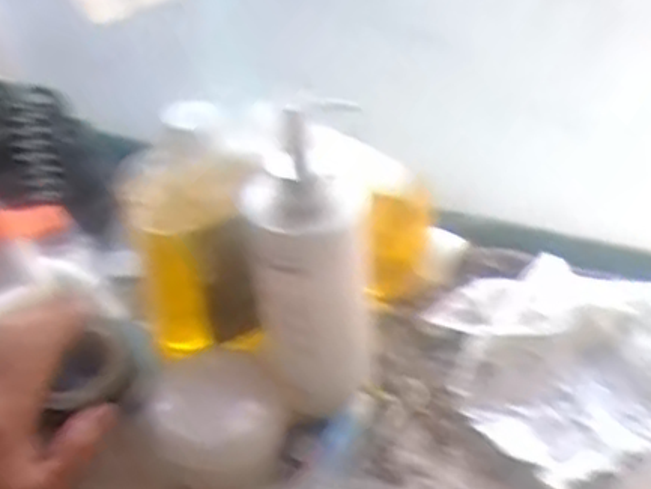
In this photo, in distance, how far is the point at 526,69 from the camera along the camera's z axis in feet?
1.663

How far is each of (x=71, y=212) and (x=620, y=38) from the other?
350 mm

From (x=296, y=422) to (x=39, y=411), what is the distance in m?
0.132

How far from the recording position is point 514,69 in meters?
0.509

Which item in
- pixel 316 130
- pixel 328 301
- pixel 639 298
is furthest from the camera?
pixel 639 298

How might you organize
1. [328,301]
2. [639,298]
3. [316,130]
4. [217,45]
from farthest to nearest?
[217,45] > [639,298] > [328,301] > [316,130]

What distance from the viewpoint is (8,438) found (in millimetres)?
451

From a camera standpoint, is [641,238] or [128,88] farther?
[128,88]

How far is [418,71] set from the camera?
523 mm

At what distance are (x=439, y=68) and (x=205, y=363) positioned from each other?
21.1 centimetres

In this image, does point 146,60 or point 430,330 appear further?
point 146,60

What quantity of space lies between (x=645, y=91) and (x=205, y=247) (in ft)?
0.824

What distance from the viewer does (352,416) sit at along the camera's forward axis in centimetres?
48.2

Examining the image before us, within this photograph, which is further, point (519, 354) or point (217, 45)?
point (217, 45)

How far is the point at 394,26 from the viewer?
0.512 meters

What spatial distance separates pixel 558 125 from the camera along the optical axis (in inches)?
20.52

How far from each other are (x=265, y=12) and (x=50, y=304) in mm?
206

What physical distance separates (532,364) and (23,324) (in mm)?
276

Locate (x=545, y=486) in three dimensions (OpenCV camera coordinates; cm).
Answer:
(10.7, 11.8, 44.2)

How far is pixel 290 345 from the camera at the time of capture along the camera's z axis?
458 millimetres

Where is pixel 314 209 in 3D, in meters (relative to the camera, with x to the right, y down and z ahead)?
(-0.005, -0.016, 0.427)

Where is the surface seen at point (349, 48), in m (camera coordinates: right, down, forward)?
(0.014, -0.112, 0.525)

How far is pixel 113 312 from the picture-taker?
0.547m
